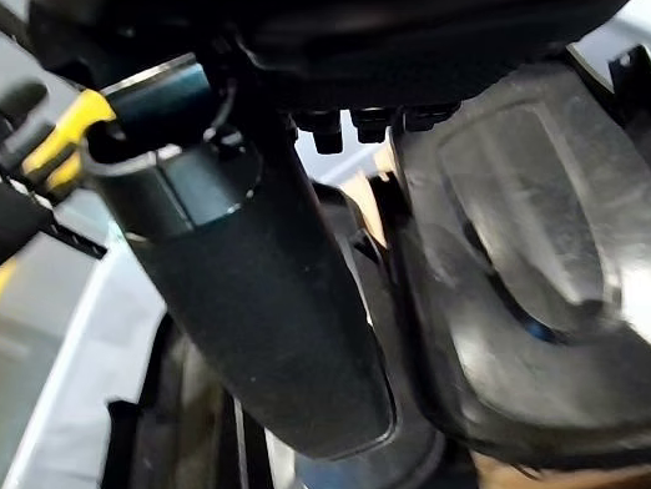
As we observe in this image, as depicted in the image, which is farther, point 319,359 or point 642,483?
point 642,483

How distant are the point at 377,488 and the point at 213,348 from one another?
162 millimetres

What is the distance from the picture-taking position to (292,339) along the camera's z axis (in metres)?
0.067

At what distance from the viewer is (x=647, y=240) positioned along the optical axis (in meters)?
0.150

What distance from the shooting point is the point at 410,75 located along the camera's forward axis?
57 millimetres

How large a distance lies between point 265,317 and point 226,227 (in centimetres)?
1.7

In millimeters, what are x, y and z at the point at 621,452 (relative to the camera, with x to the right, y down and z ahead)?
(100, 70, 125)

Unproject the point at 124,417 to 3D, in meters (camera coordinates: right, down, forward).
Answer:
(-0.170, 0.145, 0.325)

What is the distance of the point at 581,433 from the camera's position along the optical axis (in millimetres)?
132

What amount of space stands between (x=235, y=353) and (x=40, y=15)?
5.4 centimetres

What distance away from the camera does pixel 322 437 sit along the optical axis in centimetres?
8.2

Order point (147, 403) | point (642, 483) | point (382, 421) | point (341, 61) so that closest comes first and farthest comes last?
1. point (341, 61)
2. point (382, 421)
3. point (642, 483)
4. point (147, 403)

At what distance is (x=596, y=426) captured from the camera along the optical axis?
131mm

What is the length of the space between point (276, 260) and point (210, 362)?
0.024m

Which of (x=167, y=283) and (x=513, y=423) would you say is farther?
(x=513, y=423)

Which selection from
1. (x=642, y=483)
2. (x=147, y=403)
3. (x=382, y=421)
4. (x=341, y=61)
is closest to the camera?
(x=341, y=61)

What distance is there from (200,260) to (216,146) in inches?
0.67

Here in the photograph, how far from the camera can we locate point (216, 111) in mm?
51

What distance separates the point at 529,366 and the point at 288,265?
0.441ft

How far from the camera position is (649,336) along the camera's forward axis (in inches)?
5.33

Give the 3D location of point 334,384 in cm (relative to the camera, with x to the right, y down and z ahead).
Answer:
(0.2, 2.8, 7.6)

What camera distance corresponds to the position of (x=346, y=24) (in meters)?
0.047

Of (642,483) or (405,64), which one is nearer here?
(405,64)
